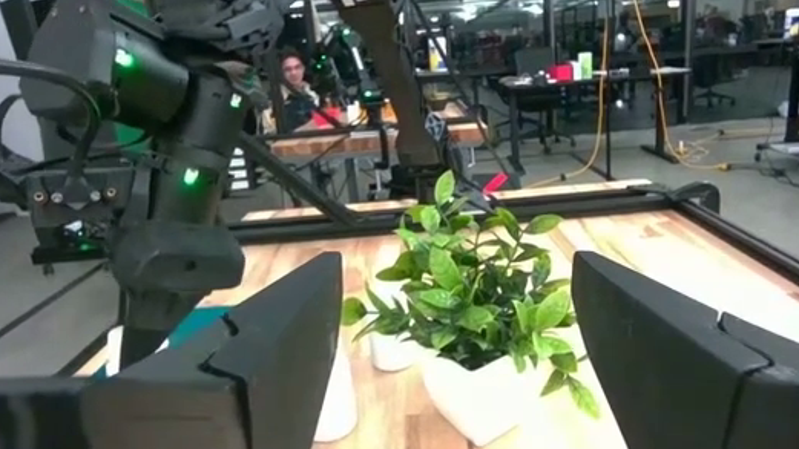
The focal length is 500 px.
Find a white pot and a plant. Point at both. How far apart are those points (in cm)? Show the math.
White pot: pixel (483, 397), depth ≈ 31.7 cm
Plant: pixel (480, 313), depth ≈ 29.9 cm
Offset across the image ≈ 5.8 cm
Depth offset = 31.7 - 29.9 = 1.8 cm
Total distance = √(offset across the image² + depth offset²) = √(5.8² + 1.8²) = 6.1 cm
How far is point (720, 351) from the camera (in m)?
0.07
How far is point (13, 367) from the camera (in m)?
2.00
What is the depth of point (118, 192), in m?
0.31
